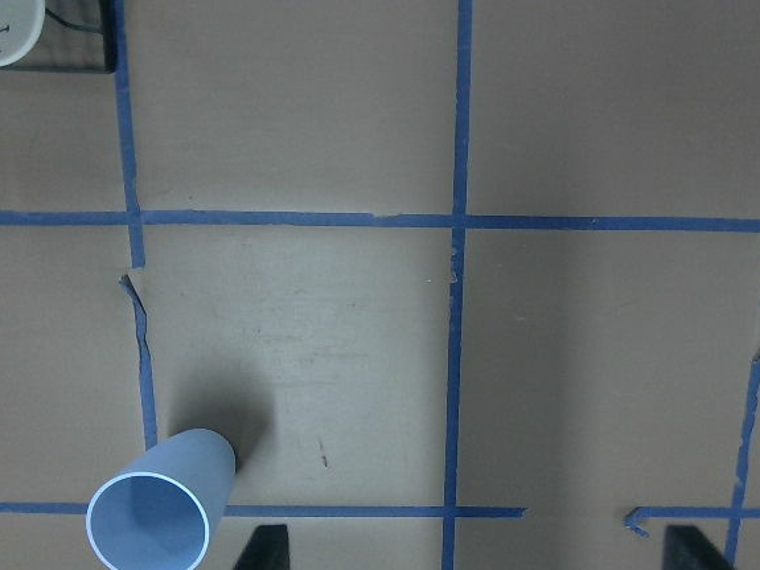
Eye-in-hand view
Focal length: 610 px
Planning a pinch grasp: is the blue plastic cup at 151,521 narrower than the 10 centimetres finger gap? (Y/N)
Y
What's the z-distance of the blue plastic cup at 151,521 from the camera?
44.4 centimetres
